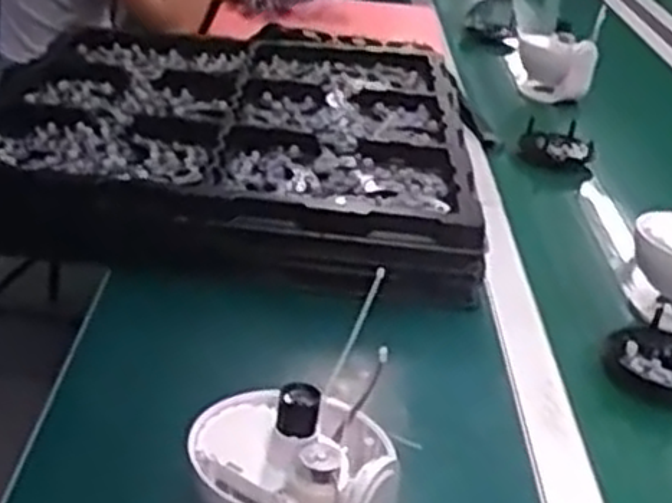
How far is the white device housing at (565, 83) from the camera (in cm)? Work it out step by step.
Opposite edges: (504, 58), (598, 58)
Actual size ≈ 14.2 cm
Apparent size = 598 - 504 = 94 px
Focal length ≈ 980 px
Distance = focal length · actual size / apparent size = 980 · 14.2 / 94 = 148.0 cm
